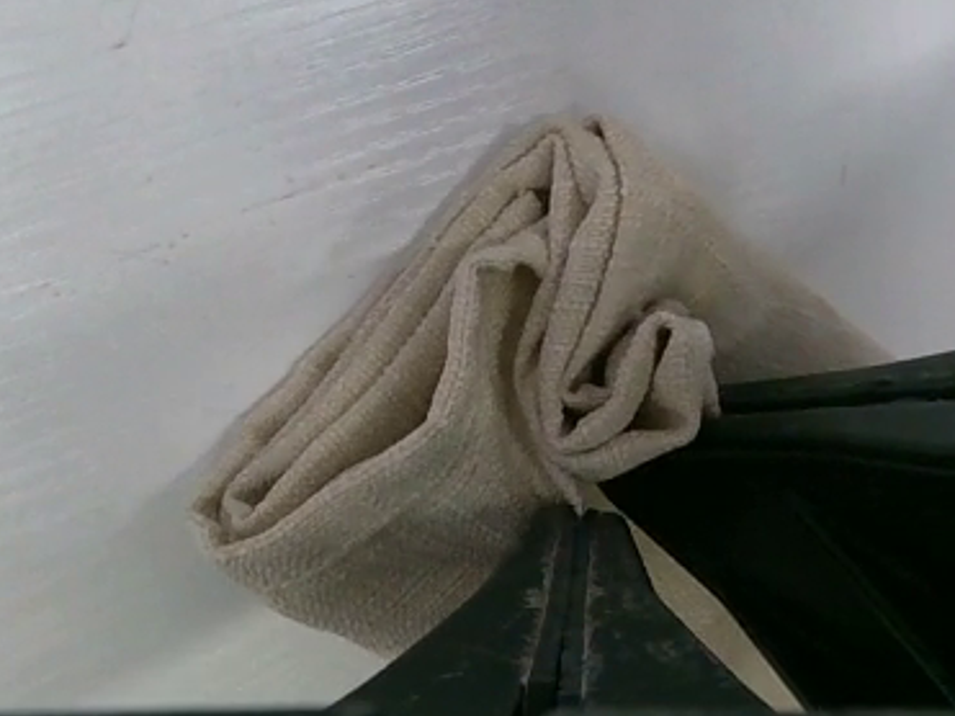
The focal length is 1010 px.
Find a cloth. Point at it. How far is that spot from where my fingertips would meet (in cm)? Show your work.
Where the fingertips would meet: at (580, 526), depth: about 14.9 cm
Cloth: at (565, 323), depth: about 14.1 cm
Forward = object depth - fingertip depth = 14.1 - 14.9 = -0.8 cm
Right of the fingertips: about -0.2 cm
Down from the fingertips: about -2.9 cm
Straight-line distance = sqrt(forward^2 + right^2 + down^2) = sqrt((-0.8)^2 + (-0.2)^2 + (-2.9)^2) = 3.0 cm
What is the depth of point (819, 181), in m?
0.18
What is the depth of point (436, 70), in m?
0.14
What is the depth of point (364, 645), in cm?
15.5
